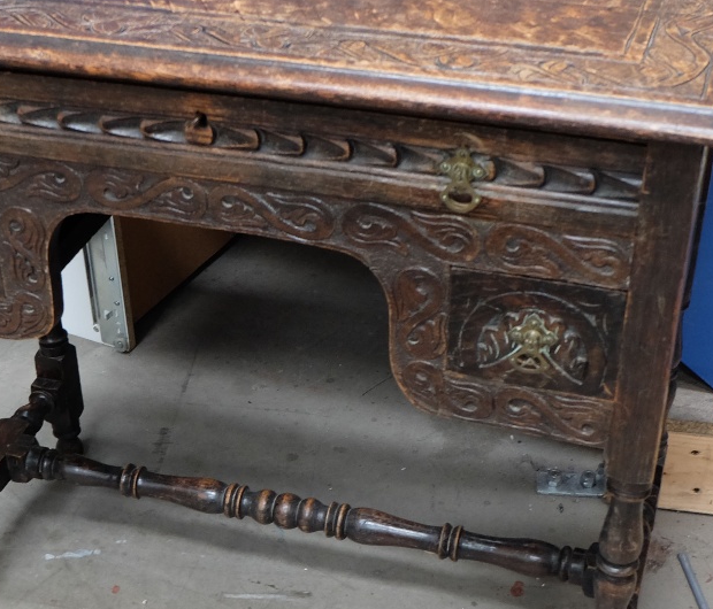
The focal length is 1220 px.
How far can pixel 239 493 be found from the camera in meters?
2.18

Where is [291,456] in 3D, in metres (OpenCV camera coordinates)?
(-0.14, 0.33, 2.66)

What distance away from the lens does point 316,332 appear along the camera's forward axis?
3.06 m

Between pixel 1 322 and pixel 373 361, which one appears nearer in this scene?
pixel 1 322

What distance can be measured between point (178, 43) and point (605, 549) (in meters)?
0.95

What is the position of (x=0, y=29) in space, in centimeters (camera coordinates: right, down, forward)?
(-48, -37, 163)

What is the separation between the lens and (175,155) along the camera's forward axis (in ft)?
5.44

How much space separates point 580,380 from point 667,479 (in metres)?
0.93

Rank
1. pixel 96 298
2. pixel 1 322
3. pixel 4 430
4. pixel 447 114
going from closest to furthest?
pixel 447 114 → pixel 1 322 → pixel 4 430 → pixel 96 298

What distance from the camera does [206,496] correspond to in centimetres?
220

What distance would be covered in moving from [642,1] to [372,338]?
1.46m

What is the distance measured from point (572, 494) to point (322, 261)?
1.09 metres

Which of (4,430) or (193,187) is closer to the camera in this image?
(193,187)

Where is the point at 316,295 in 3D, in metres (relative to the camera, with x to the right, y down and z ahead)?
(-0.10, -0.02, 3.21)

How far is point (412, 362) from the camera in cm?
173

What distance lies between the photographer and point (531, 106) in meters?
1.44

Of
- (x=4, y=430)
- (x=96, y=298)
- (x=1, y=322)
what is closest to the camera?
(x=1, y=322)

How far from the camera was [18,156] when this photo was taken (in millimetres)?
1739

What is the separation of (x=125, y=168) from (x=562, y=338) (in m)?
0.64

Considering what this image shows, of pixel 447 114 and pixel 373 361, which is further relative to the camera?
pixel 373 361

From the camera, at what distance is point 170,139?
1.65m

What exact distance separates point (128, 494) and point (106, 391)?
621mm

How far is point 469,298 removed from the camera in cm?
166
